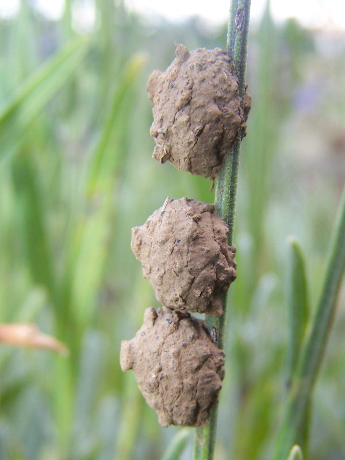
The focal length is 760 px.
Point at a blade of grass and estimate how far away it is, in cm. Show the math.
Position in the image: (100, 197)
Edges: (77, 321), (137, 54)
Size in pixels = √((137 - 77)² + (321 - 54)²) = 274 px
Real size ≈ 5.1 cm
Distance = focal length · real size / size in pixels = 760 · 5.1 / 274 = 14.1 cm
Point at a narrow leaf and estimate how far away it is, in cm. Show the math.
Position in the image: (295, 305)
Edges: (288, 382), (296, 242)
Size in pixels = √((296 - 288)² + (382 - 242)²) = 140 px
Real size ≈ 1.8 cm
Distance = focal length · real size / size in pixels = 760 · 1.8 / 140 = 9.8 cm
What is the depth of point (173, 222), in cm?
7.7
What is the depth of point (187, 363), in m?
0.078
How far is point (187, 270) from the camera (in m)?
0.076
